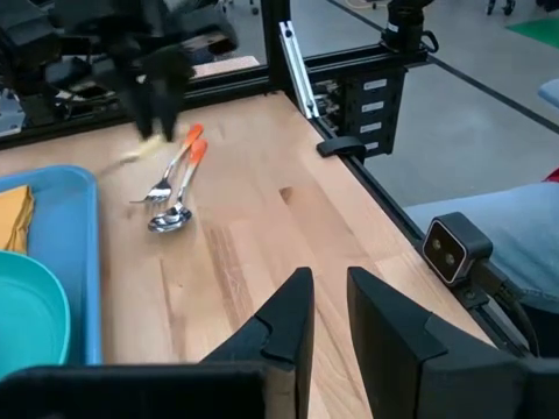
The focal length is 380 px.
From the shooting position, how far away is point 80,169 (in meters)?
0.457

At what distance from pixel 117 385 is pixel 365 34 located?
3.305 m

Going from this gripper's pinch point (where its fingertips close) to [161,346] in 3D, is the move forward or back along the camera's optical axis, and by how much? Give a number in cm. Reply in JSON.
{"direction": "forward", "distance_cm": 18.7}

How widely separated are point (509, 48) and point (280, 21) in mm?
2861

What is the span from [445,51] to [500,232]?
2.604 m

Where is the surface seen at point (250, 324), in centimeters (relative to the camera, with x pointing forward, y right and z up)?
(7.2, -0.5, -2.2)

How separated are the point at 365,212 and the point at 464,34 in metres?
3.228

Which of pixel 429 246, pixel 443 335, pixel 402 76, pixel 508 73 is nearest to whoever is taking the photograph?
pixel 443 335

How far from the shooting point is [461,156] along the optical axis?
69.38 inches

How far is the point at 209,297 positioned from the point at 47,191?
277mm

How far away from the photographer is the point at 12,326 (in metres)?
0.316

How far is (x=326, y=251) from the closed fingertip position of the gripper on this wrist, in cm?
24.8

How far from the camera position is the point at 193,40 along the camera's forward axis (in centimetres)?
34.0

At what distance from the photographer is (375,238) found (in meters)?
0.362

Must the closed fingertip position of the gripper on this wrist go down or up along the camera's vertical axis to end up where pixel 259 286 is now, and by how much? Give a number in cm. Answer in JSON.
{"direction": "down", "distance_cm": 4.8}

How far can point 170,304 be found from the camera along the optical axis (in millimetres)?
325

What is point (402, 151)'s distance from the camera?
5.976ft

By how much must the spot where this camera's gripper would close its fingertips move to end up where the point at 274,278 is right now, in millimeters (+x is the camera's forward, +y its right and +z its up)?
(227, -18, -42)

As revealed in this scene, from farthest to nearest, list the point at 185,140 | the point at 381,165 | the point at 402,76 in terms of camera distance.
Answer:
the point at 381,165 > the point at 402,76 > the point at 185,140

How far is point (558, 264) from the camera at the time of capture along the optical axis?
1.772 feet

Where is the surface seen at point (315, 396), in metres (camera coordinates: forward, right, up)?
(0.258, 0.025, -0.129)

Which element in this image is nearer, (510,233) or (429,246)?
(429,246)

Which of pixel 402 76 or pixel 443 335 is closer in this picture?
pixel 443 335

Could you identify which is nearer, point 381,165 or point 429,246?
point 429,246

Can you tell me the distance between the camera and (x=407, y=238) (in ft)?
1.181

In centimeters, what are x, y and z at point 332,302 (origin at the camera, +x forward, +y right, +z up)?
(31.3, 4.4, -7.7)

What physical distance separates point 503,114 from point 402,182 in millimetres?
873
